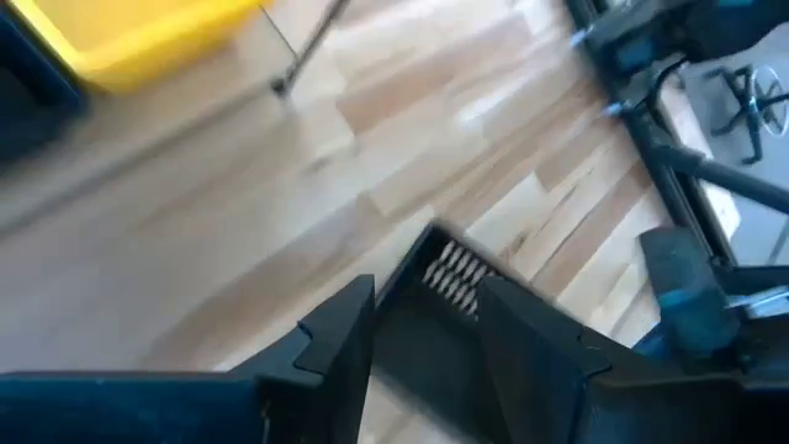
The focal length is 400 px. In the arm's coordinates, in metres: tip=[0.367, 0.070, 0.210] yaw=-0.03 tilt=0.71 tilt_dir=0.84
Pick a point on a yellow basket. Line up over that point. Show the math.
Yellow basket: at (185, 26)
Going straight down, the gripper lands at: (270, 297)
Error right in the picture ≈ -0.069 m
Error up in the picture ≈ 0.128 m
Picture right, in the arm's axes = (cos(yaw), sin(yaw)) = (cos(-0.03), sin(-0.03)) = (1.000, -0.030)
Picture up, in the arm's axes = (-sin(yaw), cos(yaw)) = (0.030, 1.000)
Move = error right * picture right + error up * picture up = -0.069 * (1.000, -0.030) + 0.128 * (0.030, 1.000) = (-0.065, 0.130) m
New position = tip + move = (0.367, 0.070) + (-0.065, 0.130) = (0.302, 0.200) m
Distance to move = sqrt((-0.065)^2 + 0.130^2) = 0.145 m
Already lined up (within 0.02 m)? 0.145 >= 0.02, so no
